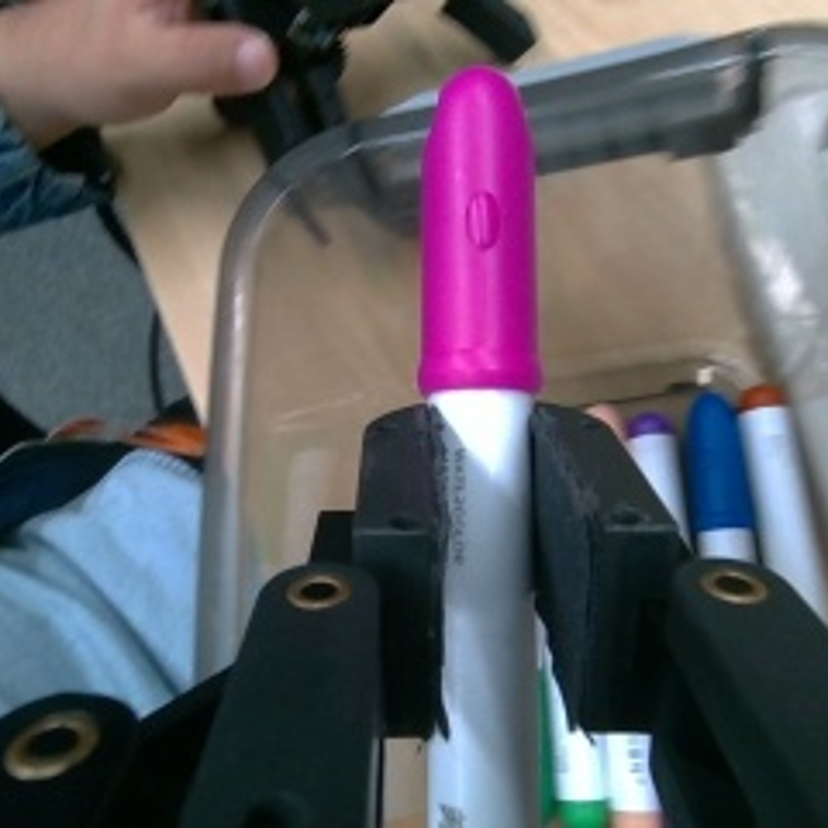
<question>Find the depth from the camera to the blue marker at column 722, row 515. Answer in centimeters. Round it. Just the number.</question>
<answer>24</answer>
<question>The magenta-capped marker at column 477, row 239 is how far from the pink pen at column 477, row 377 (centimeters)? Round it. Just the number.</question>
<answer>2</answer>
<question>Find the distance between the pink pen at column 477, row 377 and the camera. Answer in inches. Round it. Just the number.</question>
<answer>4</answer>
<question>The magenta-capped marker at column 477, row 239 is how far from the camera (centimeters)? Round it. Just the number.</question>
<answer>10</answer>
